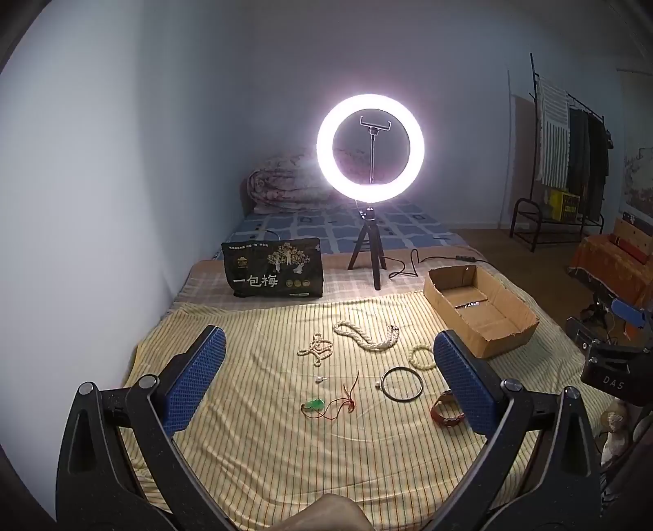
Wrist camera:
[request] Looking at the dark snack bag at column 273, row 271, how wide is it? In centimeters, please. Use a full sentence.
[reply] The dark snack bag at column 273, row 271 is approximately 13.8 cm in width.
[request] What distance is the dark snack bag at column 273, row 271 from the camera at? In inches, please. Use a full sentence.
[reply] Along the camera's viewing axis, the dark snack bag at column 273, row 271 is 23.0 in out.
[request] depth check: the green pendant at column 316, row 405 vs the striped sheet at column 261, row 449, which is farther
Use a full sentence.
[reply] Of the green pendant at column 316, row 405 and the striped sheet at column 261, row 449, the one with the larger depth is the green pendant.
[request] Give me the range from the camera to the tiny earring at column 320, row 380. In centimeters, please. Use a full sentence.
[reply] From where the picture was taken, the tiny earring at column 320, row 380 is about 38.1 cm away.
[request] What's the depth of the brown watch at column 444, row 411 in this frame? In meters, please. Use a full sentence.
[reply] The brown watch at column 444, row 411 has a depth from the camera of 0.302 m.
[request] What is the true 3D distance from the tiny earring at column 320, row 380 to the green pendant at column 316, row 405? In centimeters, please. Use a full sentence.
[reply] A string stretched from the tiny earring at column 320, row 380 to the green pendant at column 316, row 405 would measure 5.2 cm.
